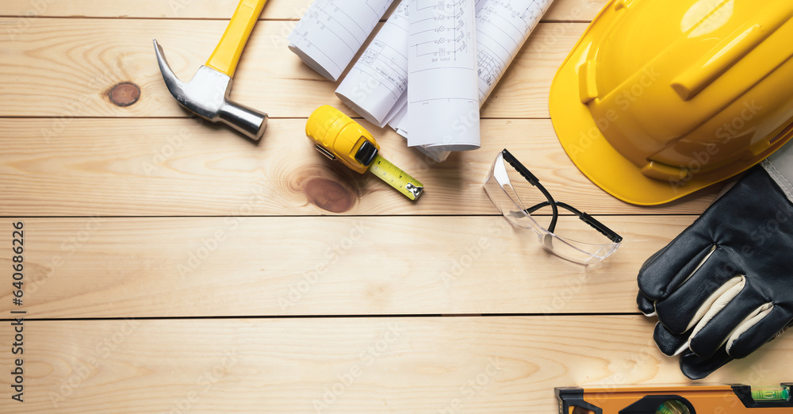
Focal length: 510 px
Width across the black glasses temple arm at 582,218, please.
Roughly 0.008 meters.
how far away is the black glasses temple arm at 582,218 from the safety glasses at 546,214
Roughly 0.035 meters.
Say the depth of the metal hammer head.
Roughly 0.496 meters.
